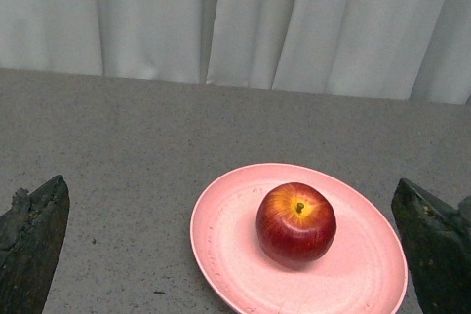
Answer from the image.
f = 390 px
the apple near (294, 222) left/right from fingers	Right: 9 cm
the apple near (294, 222) forward distance from tips along the gripper's pointing direction	20 cm
Wrist image vertical direction from the tool axis for the apple near (294, 222)	Down
